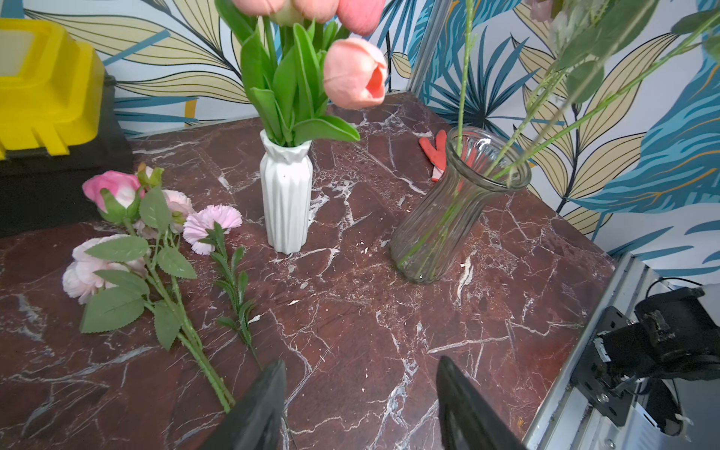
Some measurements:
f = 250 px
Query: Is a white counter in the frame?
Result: no
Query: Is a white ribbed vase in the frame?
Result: yes
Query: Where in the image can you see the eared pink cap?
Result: not in view
